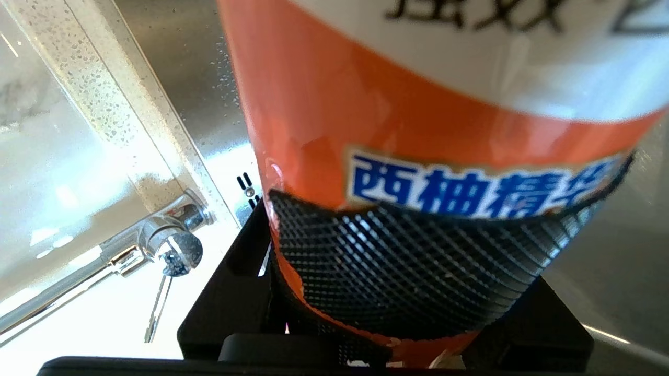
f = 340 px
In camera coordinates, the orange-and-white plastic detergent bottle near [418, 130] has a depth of 4.4 cm.
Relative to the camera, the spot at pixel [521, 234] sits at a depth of 5.3 cm.
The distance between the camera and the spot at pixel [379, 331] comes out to 7.2 cm.
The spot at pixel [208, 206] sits 37.8 cm from the camera.
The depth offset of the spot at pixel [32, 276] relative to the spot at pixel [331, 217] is 29.0 cm.
